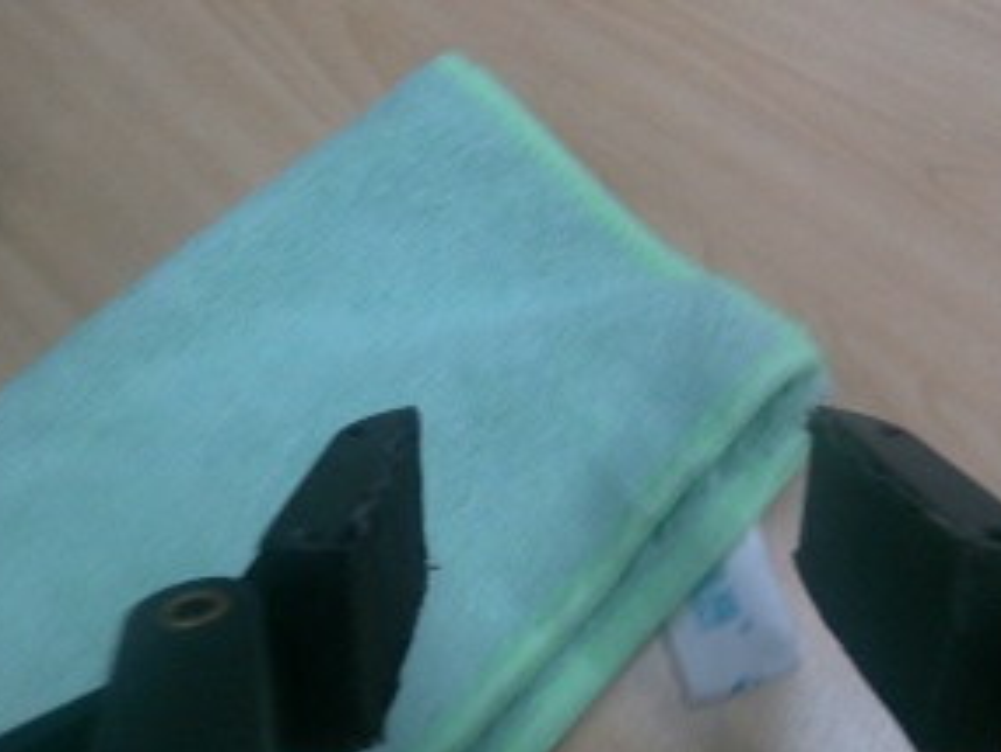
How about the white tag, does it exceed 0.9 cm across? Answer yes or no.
yes
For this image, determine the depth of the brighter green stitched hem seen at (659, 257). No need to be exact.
16 cm
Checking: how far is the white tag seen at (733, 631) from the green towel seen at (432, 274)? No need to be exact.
9 cm
